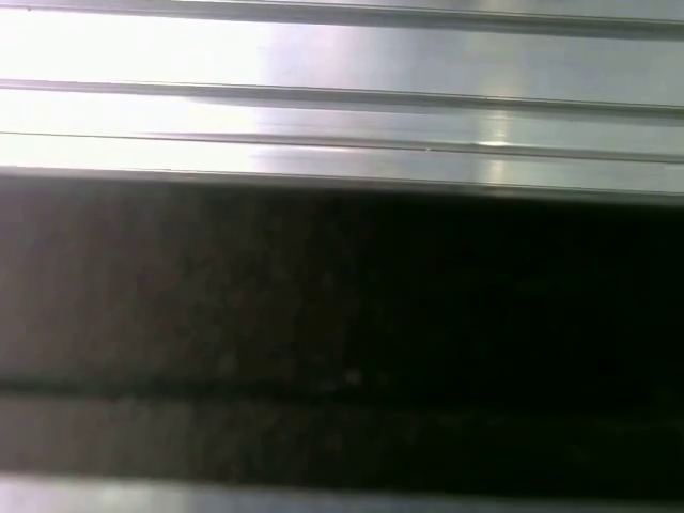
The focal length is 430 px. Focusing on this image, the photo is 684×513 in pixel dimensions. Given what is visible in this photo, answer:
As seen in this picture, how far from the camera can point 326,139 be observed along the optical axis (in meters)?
0.20

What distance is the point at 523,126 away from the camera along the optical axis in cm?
19.8

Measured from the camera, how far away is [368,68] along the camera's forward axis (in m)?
0.20

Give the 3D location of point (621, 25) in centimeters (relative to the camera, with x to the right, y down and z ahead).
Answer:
(13.1, -11.0, 19.5)

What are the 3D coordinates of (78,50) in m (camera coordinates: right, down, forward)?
(-0.121, -0.097, 0.194)

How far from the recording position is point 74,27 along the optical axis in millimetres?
193

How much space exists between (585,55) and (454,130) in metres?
0.07

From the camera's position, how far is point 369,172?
19.7cm

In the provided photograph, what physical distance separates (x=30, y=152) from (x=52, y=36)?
0.177ft

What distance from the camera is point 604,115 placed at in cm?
19.8

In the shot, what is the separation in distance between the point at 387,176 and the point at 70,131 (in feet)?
0.49

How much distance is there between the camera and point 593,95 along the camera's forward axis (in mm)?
197

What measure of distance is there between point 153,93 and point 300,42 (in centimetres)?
7.3

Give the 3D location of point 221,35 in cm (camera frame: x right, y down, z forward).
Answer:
(-5.5, -10.4, 19.4)

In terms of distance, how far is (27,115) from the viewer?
19.6 cm

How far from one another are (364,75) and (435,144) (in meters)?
0.05

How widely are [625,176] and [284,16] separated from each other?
0.579 ft

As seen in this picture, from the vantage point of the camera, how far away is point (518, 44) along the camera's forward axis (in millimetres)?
196
